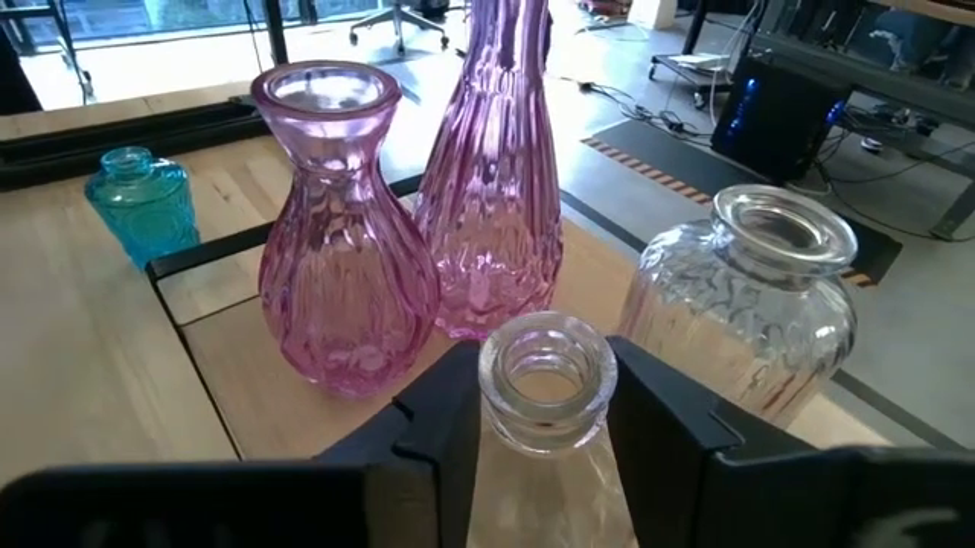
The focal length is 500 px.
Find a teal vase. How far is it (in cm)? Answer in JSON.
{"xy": [137, 192], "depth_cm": 38.3}
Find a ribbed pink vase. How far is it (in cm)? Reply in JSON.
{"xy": [351, 289], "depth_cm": 15.4}
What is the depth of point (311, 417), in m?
0.178
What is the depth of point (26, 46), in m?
2.612
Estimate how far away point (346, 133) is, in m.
0.124
